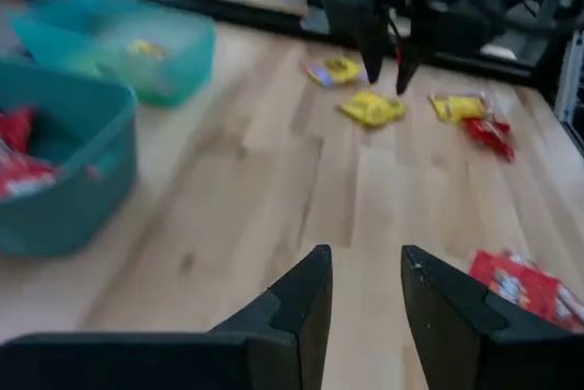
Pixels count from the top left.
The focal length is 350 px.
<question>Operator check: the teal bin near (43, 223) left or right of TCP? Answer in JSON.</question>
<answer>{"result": "left"}</answer>
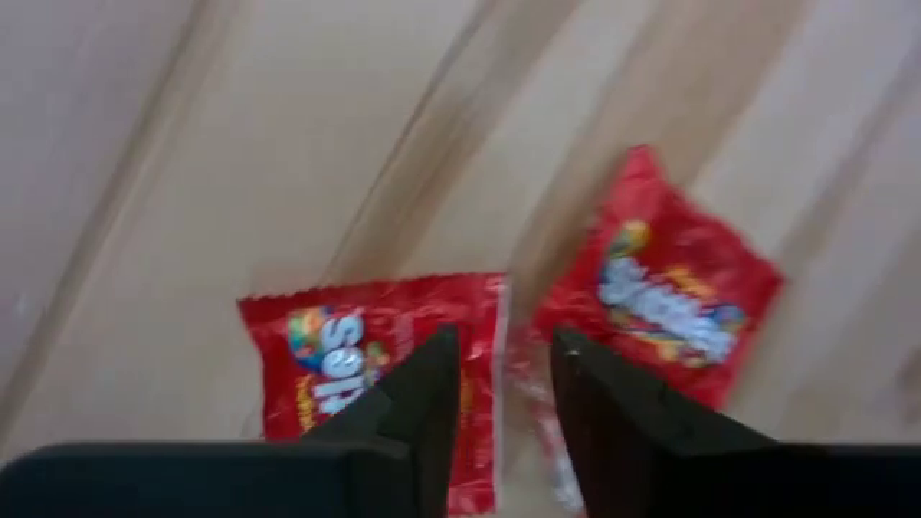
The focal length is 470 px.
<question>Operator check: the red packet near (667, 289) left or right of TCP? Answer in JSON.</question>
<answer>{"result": "right"}</answer>
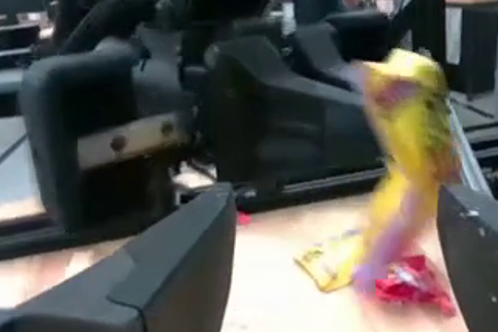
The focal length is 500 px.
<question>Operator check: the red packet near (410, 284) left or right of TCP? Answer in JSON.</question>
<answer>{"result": "right"}</answer>
